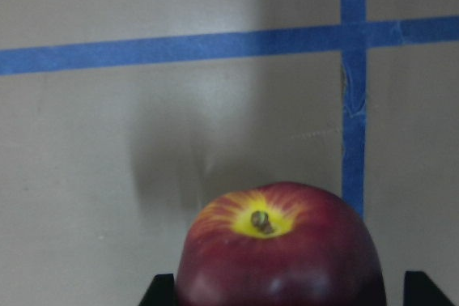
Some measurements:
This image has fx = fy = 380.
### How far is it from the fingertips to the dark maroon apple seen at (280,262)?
The fingertips are 5.1 centimetres from the dark maroon apple seen at (280,262).

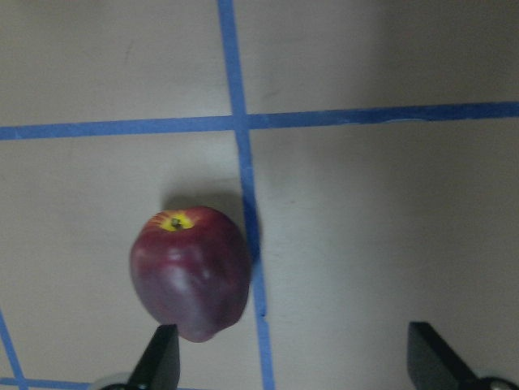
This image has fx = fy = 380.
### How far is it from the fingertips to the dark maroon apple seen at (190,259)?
The fingertips are 8.6 centimetres from the dark maroon apple seen at (190,259).

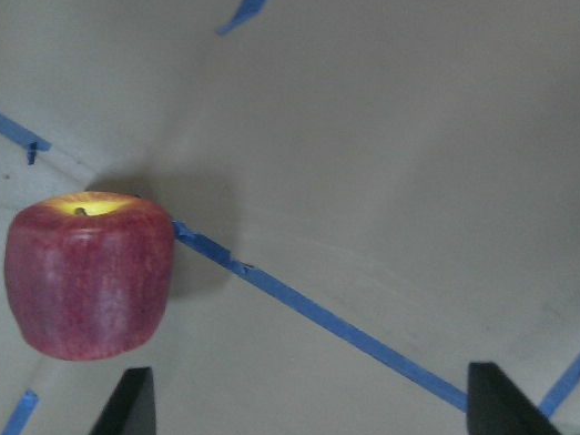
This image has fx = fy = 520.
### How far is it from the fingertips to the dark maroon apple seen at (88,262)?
The fingertips are 10.7 centimetres from the dark maroon apple seen at (88,262).

